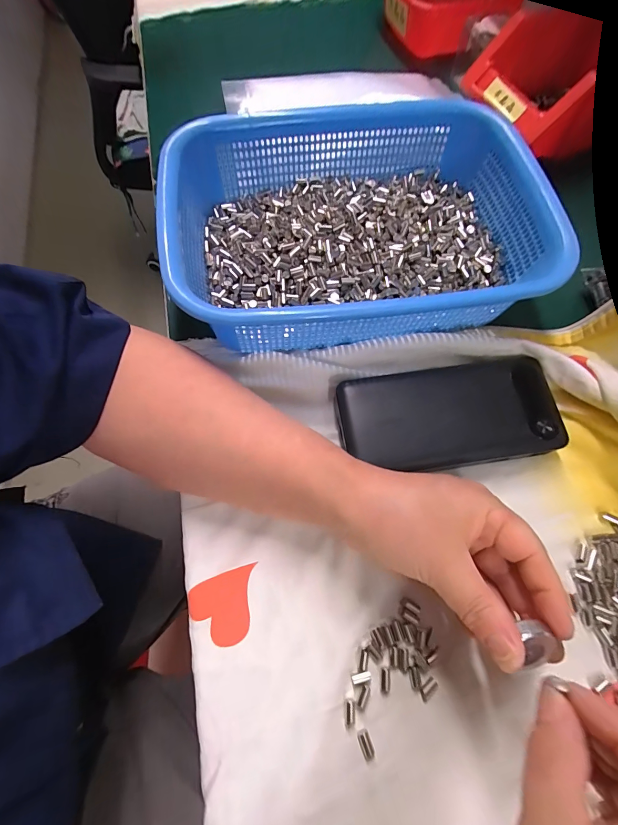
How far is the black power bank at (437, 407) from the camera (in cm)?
26.4
